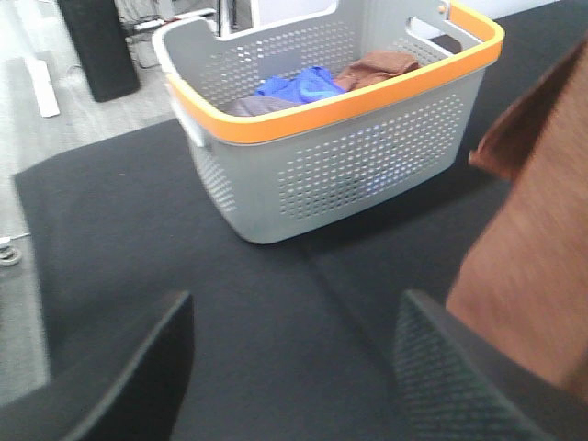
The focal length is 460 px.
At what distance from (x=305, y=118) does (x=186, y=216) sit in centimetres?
23.2

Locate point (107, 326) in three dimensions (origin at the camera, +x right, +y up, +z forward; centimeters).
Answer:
(-18.7, -12.2, 46.5)

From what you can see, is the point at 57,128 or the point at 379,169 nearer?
the point at 379,169

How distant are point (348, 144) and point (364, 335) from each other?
190 mm

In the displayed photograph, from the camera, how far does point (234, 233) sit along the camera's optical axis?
21.33 inches

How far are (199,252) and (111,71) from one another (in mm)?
1613

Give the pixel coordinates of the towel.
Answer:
(533,266)

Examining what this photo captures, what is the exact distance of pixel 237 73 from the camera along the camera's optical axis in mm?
604

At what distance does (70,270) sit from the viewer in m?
0.512

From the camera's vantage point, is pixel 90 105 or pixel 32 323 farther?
pixel 90 105

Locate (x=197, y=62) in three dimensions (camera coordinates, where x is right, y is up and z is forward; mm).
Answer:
(-118, 175, 566)

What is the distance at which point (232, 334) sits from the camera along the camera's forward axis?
17.94 inches

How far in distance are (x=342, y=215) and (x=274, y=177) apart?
0.416ft

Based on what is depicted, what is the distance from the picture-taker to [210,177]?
51.6 cm

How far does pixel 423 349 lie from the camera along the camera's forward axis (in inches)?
4.24

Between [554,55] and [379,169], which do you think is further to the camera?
[554,55]

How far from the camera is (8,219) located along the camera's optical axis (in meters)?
1.494

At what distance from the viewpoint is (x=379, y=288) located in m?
0.490
